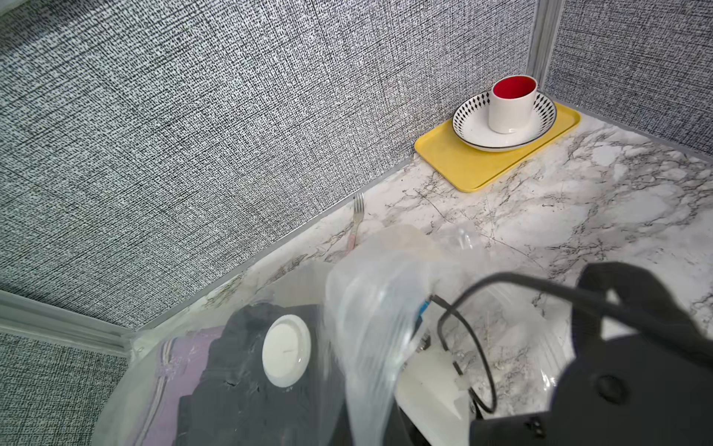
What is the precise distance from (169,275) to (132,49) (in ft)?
1.336

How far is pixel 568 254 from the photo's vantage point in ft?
1.273

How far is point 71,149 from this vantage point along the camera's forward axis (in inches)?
14.74

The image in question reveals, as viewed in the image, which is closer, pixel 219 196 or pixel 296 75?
pixel 296 75

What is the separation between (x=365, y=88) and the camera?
19.97 inches

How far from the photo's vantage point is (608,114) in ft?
1.824

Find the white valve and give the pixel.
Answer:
(286, 350)

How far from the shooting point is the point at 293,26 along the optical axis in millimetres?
403

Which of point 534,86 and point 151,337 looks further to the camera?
point 151,337

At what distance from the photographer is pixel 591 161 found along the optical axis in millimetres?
463

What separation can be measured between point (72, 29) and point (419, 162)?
57.9 centimetres

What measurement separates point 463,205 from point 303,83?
37.1 cm

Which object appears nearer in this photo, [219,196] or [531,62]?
[219,196]

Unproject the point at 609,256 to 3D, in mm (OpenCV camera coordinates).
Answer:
(367, 40, 371)

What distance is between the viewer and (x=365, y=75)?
1.618 feet

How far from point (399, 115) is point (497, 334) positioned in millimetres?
455

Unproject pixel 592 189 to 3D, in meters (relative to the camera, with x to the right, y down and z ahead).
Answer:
(0.398, -0.062, 0.433)

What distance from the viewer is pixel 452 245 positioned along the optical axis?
0.447m
